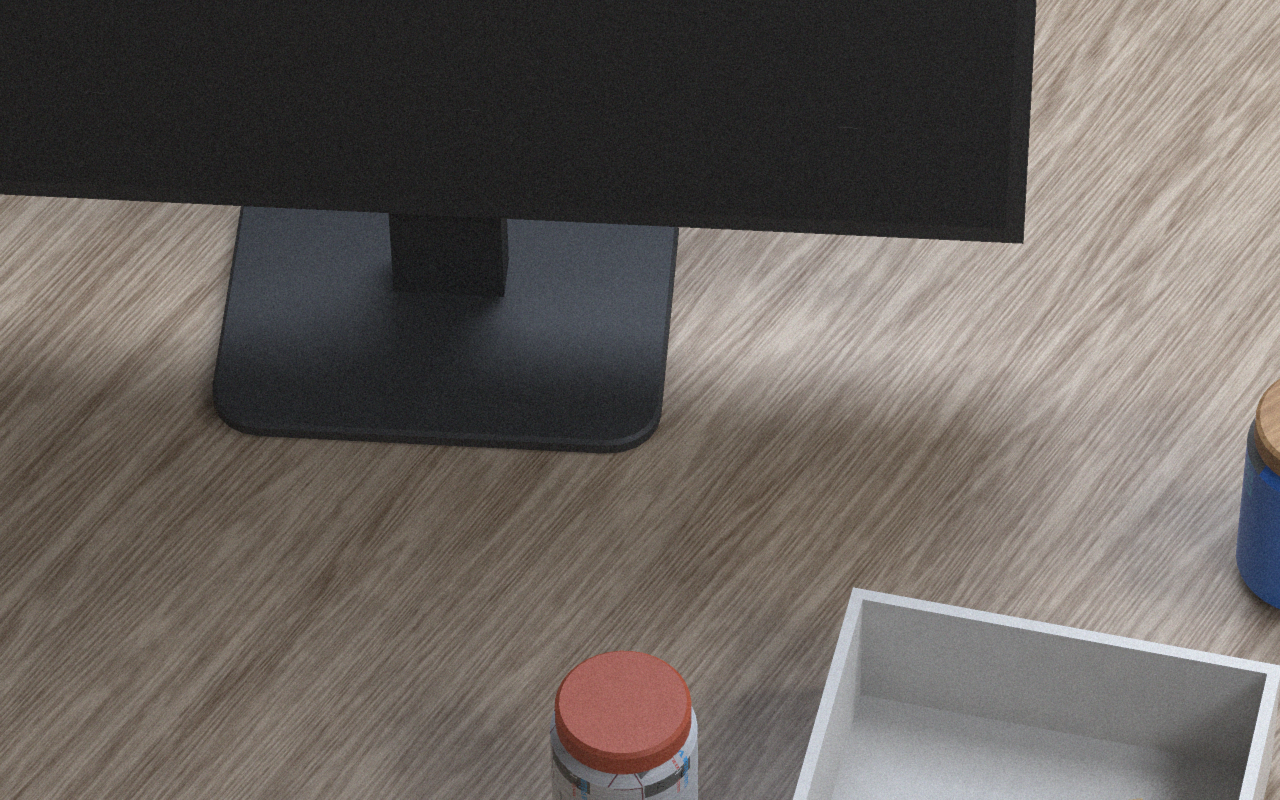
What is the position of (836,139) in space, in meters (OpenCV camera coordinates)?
(0.093, -0.124, 2.879)

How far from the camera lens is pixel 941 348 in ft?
9.802

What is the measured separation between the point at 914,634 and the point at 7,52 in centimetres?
51.2

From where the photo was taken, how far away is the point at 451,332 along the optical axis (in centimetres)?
298.5

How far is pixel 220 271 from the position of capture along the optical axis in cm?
302.6

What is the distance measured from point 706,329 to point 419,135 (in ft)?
0.632

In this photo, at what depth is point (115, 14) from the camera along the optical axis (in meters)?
2.851

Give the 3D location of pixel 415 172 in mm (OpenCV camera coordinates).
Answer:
(-108, -109, 2920)

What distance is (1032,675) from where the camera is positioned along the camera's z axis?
2.803 m

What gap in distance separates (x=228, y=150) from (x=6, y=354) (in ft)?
0.551

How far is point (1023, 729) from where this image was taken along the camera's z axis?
2.832m

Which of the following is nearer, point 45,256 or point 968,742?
point 968,742

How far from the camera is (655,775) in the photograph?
268.1 cm

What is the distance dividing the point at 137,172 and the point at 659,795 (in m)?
0.452

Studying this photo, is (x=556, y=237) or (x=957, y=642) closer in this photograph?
(x=957, y=642)

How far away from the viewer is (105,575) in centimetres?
290.2

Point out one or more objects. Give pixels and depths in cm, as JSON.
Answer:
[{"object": "monitor", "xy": [507, 178], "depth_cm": 291.8}]
